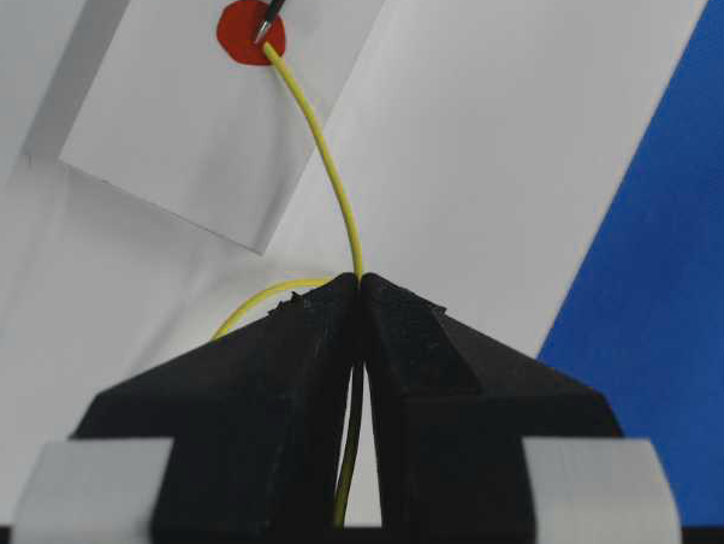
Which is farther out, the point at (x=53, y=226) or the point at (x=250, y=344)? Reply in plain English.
Of the point at (x=53, y=226) and the point at (x=250, y=344), the camera is farther from the point at (x=53, y=226).
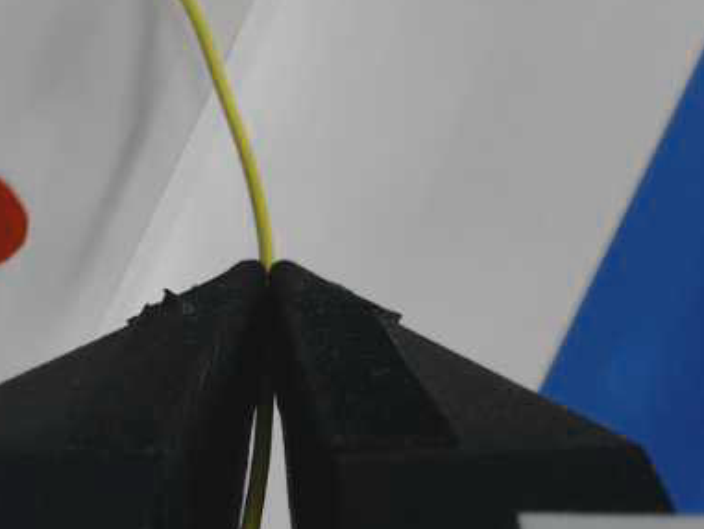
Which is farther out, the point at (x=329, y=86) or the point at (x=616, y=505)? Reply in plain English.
Of the point at (x=329, y=86) and the point at (x=616, y=505), the camera is farther from the point at (x=329, y=86).
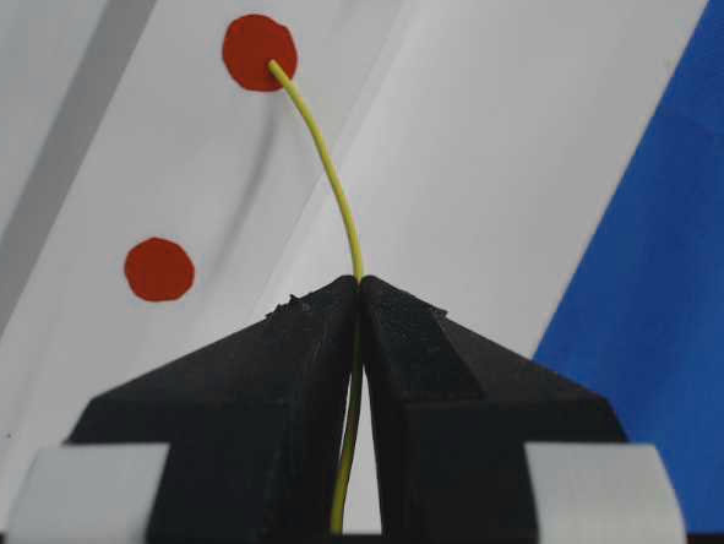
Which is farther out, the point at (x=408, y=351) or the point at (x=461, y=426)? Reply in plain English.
Of the point at (x=408, y=351) and the point at (x=461, y=426), the camera is farther from the point at (x=408, y=351).
